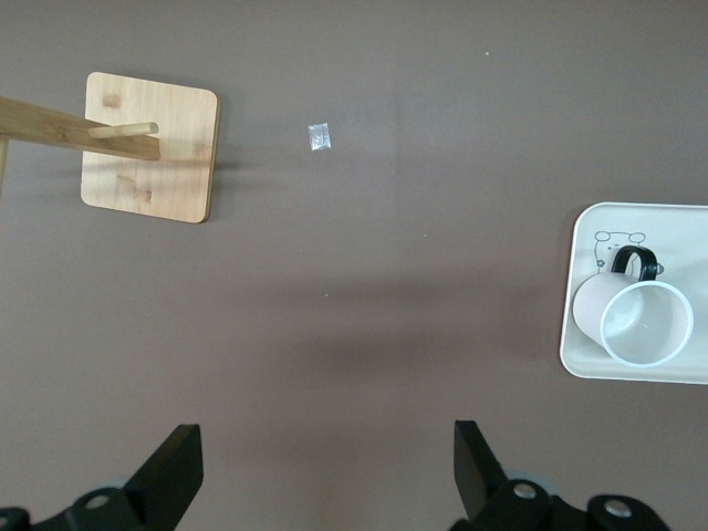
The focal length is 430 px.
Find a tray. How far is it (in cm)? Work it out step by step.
Position in the image: (672, 229)
Opposite edges: (633, 379), (640, 204)
Apparent size = sqrt((640 - 633)^2 + (379 - 204)^2) = 175 px
Physical size: about 22.1 cm
Distance = focal length * physical size / apparent size = 430 * 22.1 / 175 = 54.3 cm
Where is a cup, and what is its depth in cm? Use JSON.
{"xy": [639, 320], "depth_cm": 52.5}
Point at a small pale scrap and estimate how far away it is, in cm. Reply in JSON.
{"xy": [321, 141], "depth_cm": 51.6}
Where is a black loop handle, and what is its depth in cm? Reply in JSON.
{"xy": [649, 266], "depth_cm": 45.1}
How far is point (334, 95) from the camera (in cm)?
50.7
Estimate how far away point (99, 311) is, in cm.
56.8
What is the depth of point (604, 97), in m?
0.491
